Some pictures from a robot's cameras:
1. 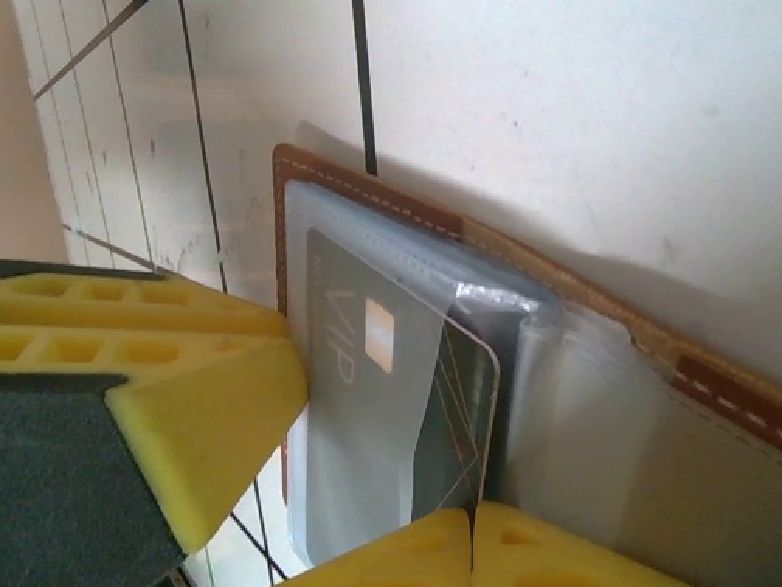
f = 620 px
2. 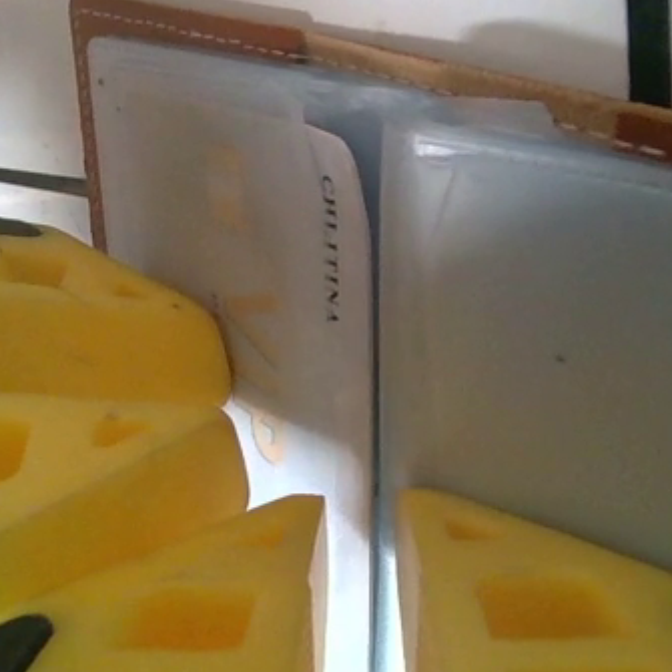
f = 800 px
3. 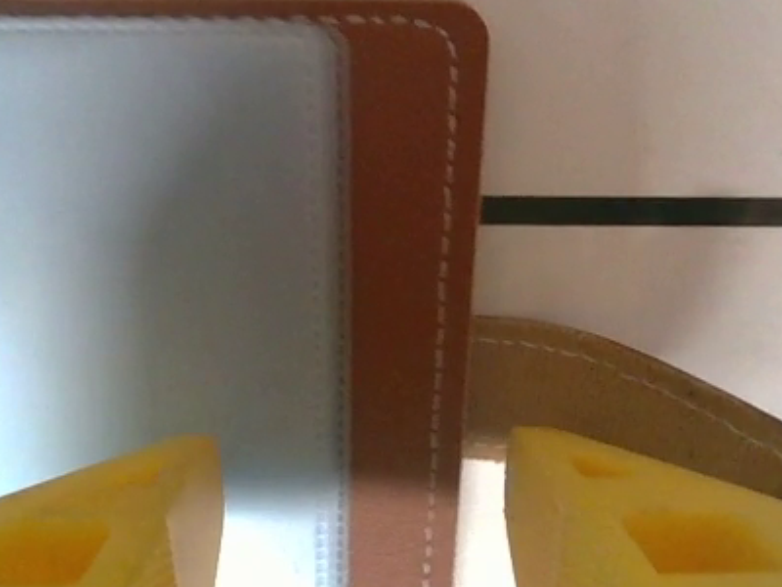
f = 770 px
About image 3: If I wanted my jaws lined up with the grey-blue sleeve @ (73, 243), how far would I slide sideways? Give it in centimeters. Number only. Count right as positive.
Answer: -3.4
